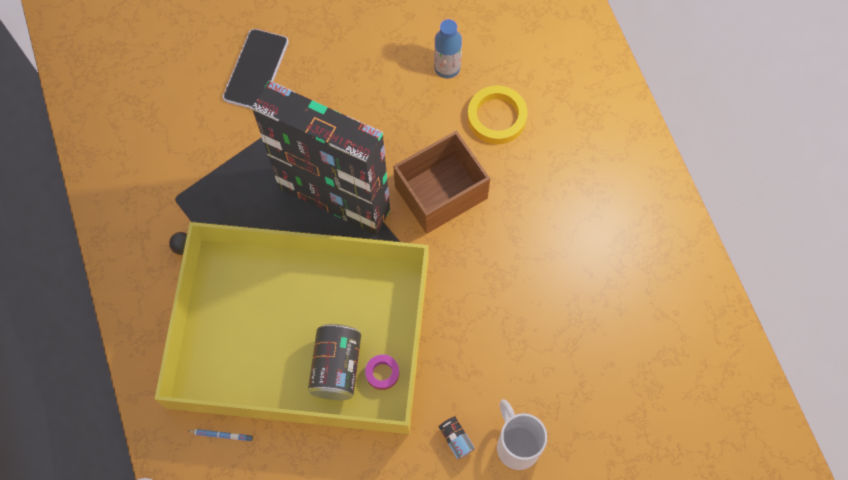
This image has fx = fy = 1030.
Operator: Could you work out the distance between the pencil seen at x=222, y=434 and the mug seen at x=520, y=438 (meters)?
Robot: 0.48m
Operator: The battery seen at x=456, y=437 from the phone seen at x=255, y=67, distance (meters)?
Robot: 0.77m
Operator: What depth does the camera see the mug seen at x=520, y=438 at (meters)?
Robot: 1.67m
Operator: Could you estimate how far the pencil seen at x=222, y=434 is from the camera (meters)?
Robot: 1.67m
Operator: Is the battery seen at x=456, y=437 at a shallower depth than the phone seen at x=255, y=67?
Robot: Yes
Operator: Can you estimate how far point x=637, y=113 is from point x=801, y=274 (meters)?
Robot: 0.87m
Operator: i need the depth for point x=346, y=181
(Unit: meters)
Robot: 1.63m
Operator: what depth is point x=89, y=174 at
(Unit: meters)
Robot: 1.84m
